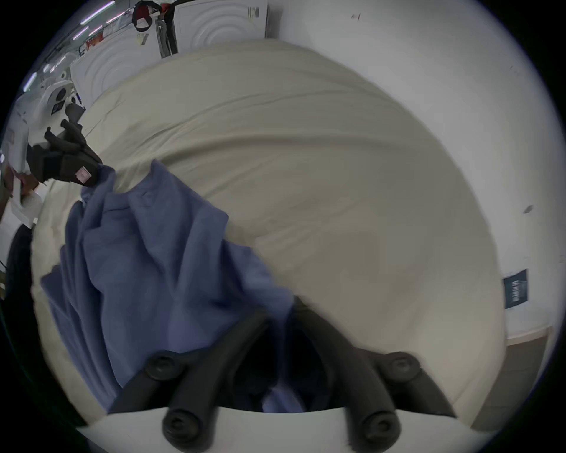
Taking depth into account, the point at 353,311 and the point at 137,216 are 20.8 centimeters apart.
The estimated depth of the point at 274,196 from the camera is 14.8 centimeters.
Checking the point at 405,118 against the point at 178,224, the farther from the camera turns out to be the point at 405,118.
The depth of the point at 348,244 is 14.1 centimeters.
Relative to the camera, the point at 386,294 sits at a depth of 12.8 centimeters.
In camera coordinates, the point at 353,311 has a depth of 12.0 centimeters.
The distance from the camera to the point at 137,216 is 11.6 centimeters.
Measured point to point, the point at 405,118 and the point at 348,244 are 41.6 centimeters apart.
